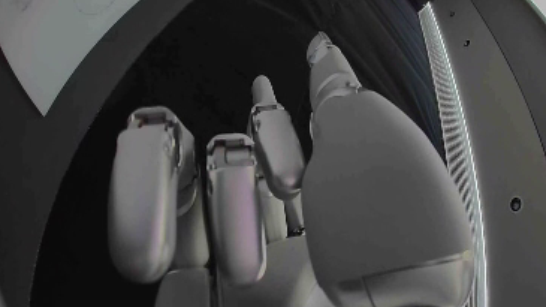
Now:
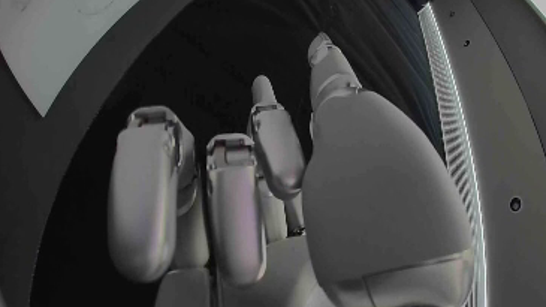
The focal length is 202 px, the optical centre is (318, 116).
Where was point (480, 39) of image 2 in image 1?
[481, 39]
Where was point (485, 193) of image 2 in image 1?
[485, 193]
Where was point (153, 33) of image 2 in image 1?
[154, 33]
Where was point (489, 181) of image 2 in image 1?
[489, 181]
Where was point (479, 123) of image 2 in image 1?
[479, 123]
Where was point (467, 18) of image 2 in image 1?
[467, 18]
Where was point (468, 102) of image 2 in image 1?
[469, 102]
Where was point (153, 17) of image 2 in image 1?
[154, 16]
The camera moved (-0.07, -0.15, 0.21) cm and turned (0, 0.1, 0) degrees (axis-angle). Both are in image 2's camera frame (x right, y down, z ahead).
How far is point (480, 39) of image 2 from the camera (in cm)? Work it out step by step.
Match in image 1: (481, 39)
Lens distortion: too large to triangulate
Depth by eye ≈ 174.7 cm
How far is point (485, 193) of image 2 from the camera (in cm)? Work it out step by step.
Match in image 1: (485, 193)
Lens distortion: too large to triangulate
Depth by eye ≈ 115.7 cm
